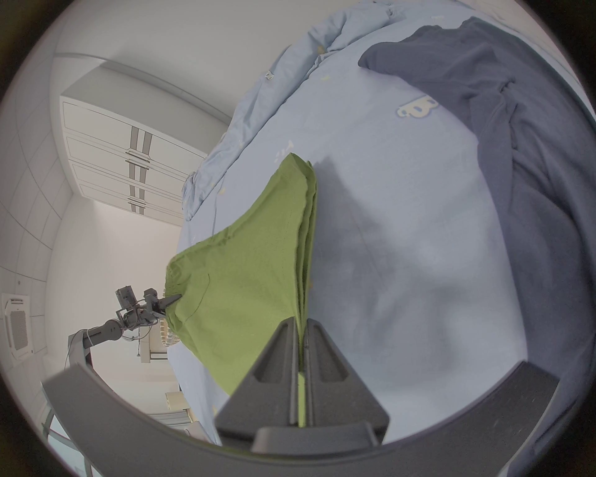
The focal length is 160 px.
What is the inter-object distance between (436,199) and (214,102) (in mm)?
1737

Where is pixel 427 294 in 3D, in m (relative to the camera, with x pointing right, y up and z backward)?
(0.093, -0.040, -0.092)

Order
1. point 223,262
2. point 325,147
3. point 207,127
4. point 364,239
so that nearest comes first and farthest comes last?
point 364,239, point 325,147, point 223,262, point 207,127

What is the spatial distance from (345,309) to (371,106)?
24.7 centimetres

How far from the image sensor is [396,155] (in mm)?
131

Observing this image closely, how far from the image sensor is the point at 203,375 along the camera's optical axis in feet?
1.013

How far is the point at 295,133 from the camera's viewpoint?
272mm

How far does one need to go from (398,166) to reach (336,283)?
12.6 centimetres

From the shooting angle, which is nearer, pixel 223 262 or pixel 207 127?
pixel 223 262

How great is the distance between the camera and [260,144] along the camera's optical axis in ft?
1.265

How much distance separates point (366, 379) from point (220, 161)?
731 mm

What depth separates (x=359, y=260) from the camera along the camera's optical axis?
0.136 metres

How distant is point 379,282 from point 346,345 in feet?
0.206

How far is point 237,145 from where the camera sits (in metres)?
0.481

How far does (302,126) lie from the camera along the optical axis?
264 mm

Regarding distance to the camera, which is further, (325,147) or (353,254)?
(325,147)

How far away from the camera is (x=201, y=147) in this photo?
1.022 metres

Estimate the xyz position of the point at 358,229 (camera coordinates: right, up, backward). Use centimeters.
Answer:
(5.8, 0.9, -14.4)

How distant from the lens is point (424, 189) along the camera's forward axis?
0.357 ft

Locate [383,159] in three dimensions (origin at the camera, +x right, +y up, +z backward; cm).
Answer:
(8.8, 8.1, -14.1)

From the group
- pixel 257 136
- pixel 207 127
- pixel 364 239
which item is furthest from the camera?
pixel 207 127

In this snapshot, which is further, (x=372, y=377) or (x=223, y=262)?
(x=223, y=262)

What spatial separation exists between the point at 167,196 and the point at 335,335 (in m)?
2.042
